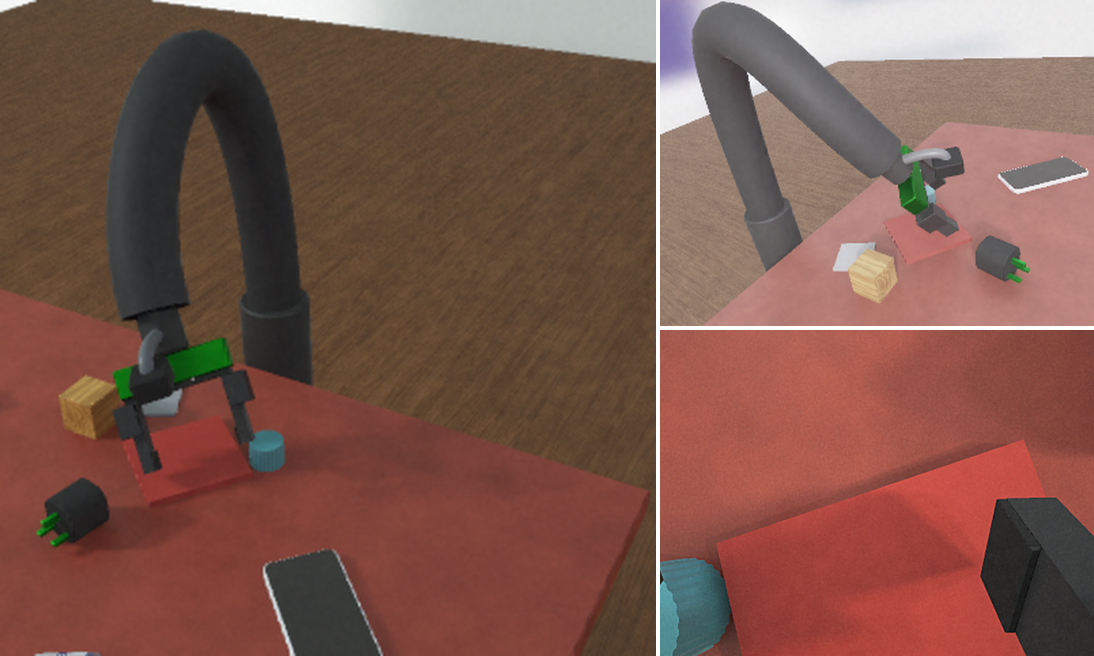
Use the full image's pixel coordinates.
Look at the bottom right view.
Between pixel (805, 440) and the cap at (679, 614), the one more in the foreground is the cap at (679, 614).
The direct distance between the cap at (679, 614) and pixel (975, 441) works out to 107 mm.
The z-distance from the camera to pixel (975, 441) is 115 mm.
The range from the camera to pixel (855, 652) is 110 mm.
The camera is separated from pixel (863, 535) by 113 mm.
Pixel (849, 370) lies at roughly 126 mm from the camera.
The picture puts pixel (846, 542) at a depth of 114 mm.
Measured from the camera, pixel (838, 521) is 115 mm away.
